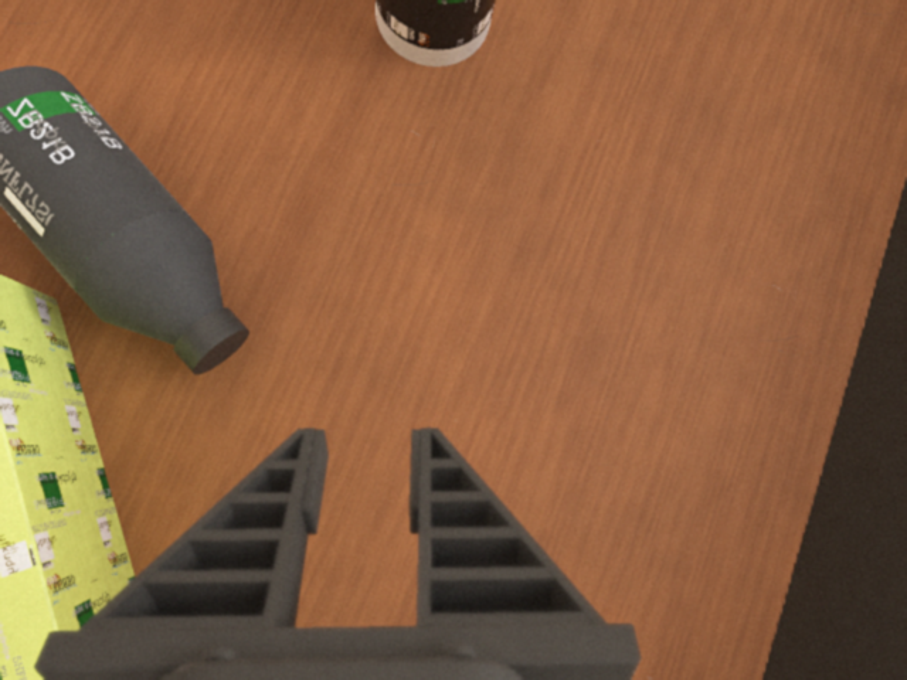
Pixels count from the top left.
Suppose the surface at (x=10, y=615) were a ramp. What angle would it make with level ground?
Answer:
0°
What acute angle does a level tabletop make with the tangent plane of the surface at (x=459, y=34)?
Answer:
90°
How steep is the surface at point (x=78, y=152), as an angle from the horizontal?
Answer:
25°
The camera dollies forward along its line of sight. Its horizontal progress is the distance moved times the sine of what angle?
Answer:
11°
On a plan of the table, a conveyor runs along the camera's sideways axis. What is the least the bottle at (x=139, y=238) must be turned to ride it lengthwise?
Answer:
48°
